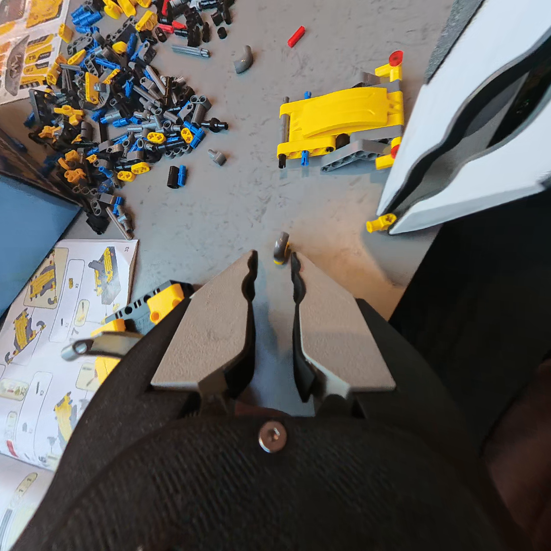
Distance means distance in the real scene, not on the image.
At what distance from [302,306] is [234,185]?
0.13m

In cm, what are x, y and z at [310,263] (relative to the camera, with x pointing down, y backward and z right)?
(-0.6, -11.8, 1.8)

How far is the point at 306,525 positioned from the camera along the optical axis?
0.04 meters

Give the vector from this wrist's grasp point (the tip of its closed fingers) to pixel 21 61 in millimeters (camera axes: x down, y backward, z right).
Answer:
(-232, -115, -293)

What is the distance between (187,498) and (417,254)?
0.503 ft

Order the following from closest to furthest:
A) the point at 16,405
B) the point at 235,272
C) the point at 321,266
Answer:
1. the point at 235,272
2. the point at 321,266
3. the point at 16,405

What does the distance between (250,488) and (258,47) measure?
0.27 metres

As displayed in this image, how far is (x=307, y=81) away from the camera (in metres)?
0.18

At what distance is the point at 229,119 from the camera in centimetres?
18.9

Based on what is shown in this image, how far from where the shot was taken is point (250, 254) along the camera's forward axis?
0.408 feet

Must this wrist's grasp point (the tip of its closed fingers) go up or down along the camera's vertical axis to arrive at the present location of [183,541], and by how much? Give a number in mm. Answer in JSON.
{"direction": "down", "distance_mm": 58}

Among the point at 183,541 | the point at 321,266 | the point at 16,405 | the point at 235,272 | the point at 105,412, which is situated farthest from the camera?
the point at 16,405

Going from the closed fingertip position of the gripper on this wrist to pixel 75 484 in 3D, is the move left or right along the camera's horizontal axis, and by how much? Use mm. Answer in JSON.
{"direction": "left", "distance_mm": 40}

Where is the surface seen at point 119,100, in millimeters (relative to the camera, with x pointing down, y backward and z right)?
(-157, -206, -139)

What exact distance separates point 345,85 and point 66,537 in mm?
240

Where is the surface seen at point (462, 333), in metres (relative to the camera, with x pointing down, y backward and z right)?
(0.053, -0.210, 0.170)

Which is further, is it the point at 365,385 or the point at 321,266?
the point at 321,266

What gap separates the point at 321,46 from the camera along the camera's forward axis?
178 millimetres

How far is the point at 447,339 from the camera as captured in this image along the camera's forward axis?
0.22m

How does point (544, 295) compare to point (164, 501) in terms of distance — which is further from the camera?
point (544, 295)

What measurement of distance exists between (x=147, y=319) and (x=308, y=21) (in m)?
0.26

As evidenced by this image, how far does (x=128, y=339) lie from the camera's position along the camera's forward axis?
122 mm

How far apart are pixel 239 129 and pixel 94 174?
0.452 feet

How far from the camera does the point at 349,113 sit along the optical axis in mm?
140

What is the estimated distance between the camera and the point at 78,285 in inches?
7.82

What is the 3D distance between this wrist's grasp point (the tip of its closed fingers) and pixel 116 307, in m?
0.14

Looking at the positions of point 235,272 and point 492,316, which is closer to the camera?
point 235,272
